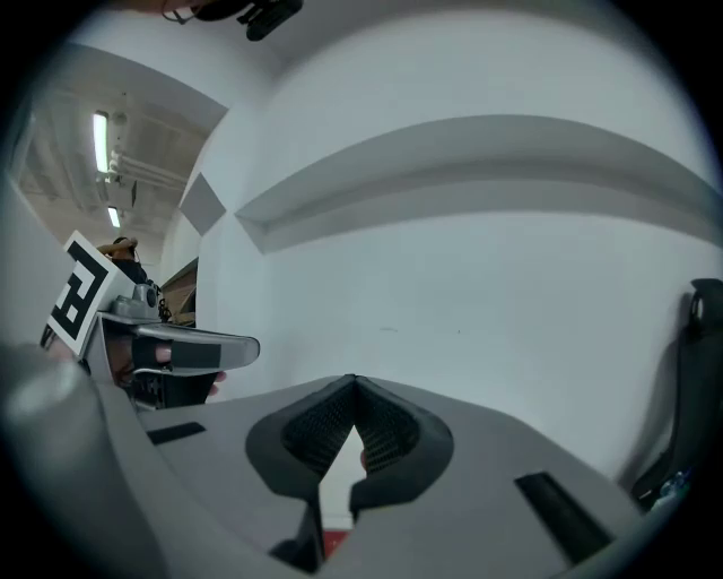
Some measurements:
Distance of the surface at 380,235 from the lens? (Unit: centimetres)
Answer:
46.0 centimetres
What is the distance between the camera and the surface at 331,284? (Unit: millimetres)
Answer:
521 millimetres
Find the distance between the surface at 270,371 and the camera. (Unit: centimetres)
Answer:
64.2 centimetres
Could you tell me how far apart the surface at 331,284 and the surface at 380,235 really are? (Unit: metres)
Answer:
0.206 metres
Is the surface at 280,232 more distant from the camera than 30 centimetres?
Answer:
Yes
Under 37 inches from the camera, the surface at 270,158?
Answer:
Yes
